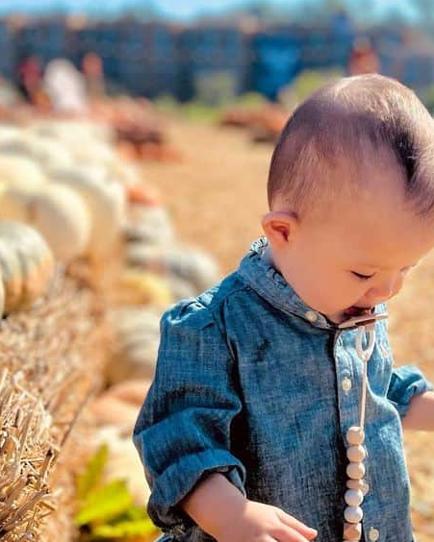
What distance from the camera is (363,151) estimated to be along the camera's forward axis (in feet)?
6.49

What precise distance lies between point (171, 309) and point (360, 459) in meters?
0.54

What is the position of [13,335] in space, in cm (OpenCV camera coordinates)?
(-69, 22, 362)

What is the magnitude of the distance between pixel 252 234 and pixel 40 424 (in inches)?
295

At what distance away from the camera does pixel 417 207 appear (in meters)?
1.99

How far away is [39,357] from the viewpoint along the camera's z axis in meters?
3.59

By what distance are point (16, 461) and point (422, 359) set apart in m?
4.35

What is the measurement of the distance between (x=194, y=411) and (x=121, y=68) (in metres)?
74.3

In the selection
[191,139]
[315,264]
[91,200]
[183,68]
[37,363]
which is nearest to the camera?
[315,264]

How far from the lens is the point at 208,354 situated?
2227mm

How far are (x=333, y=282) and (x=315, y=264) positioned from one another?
0.17 feet

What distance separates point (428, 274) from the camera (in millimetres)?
9524

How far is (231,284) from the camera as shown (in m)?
2.33

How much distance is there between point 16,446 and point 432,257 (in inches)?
337

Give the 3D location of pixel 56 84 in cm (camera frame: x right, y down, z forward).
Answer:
(-296, -346, 1979)

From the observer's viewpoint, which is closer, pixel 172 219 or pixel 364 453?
pixel 364 453

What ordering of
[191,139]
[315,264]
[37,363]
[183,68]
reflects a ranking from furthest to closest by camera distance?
[183,68]
[191,139]
[37,363]
[315,264]

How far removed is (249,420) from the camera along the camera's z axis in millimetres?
2250

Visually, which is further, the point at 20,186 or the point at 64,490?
the point at 20,186

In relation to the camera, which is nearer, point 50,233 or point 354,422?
point 354,422

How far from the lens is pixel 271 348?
2252mm

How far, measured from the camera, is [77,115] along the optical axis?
59.8 ft

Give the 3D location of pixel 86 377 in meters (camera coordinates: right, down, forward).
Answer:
(-0.55, 0.45, 4.42)
